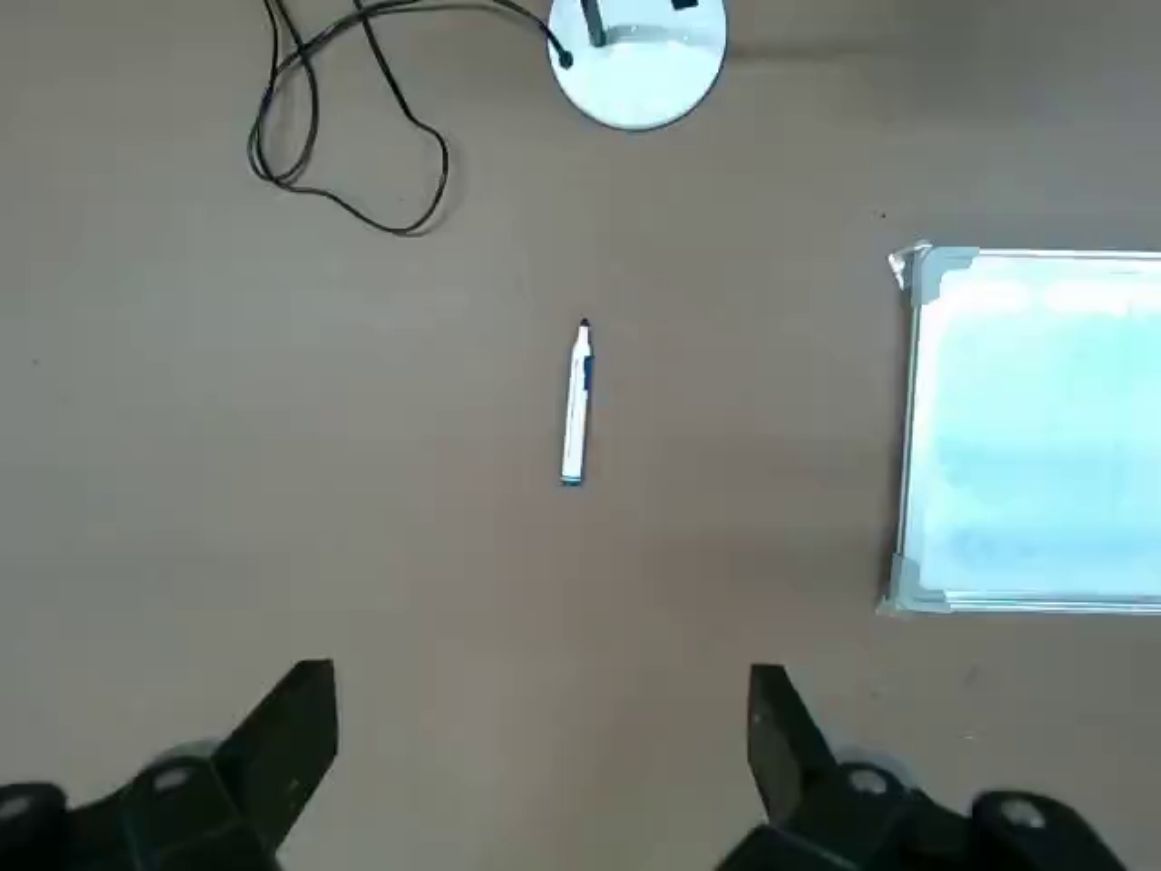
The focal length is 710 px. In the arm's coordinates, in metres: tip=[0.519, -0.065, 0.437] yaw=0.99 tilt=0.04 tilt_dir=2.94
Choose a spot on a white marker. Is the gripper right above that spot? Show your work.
White marker: pixel (583, 352)
Going straight down, the gripper lands at: (590, 460)
Offset right in the picture ≈ -0.005 m
Offset up in the picture ≈ 0.089 m
Picture right, in the arm's axes = (cos(yaw), sin(yaw)) = (cos(0.99), sin(0.99)) = (0.549, 0.836)
Picture up, in the arm's axes = (-sin(yaw), cos(yaw)) = (-0.836, 0.549)
Move = offset right · picture right + offset up · picture up = -0.005 · (0.549, 0.836) + 0.089 · (-0.836, 0.549) = (-0.077, 0.045) m
Goal = tip + move = (0.519, -0.065) + (-0.077, 0.045) = (0.442, -0.020) m
Length of the move = √((-0.077)² + 0.045²) = 0.089 m
Lined up (within 0.02 m)? 0.089 ≥ 0.02, so no
